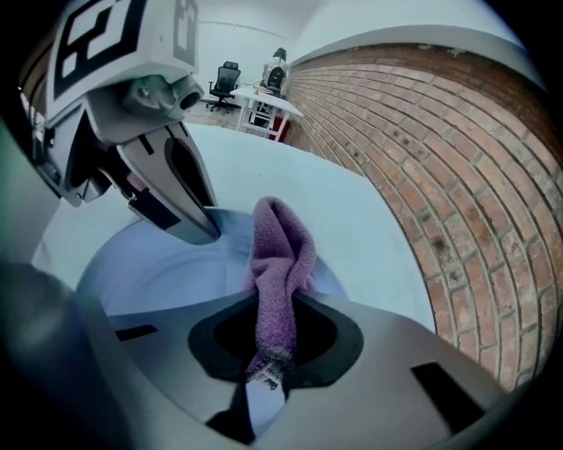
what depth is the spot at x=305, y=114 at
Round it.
It's 108 centimetres away.
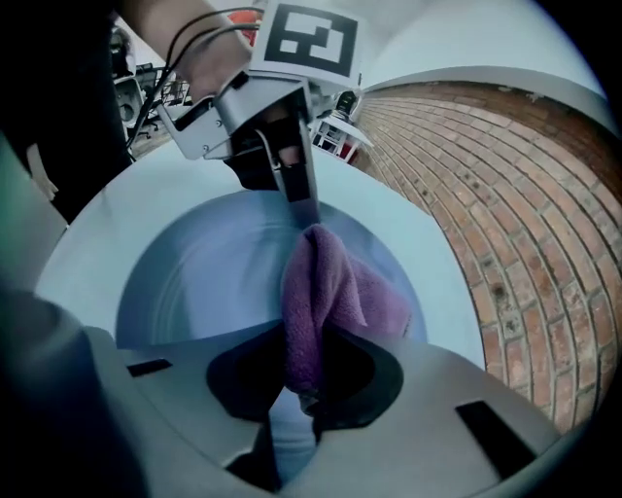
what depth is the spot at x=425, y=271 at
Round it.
It's 24 centimetres away.
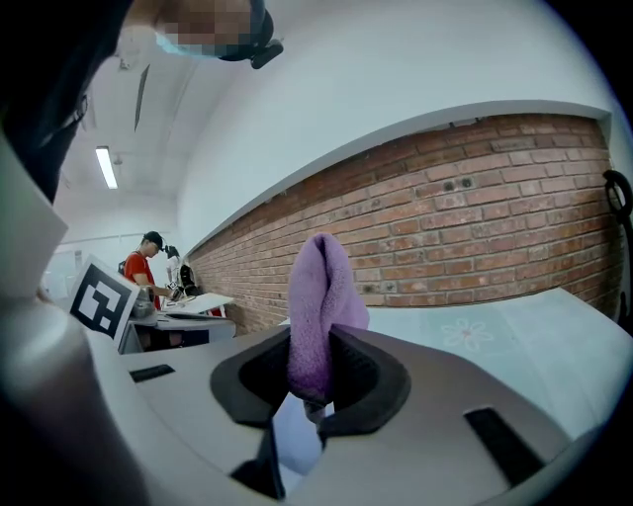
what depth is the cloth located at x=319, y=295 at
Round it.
It's 10 centimetres away.
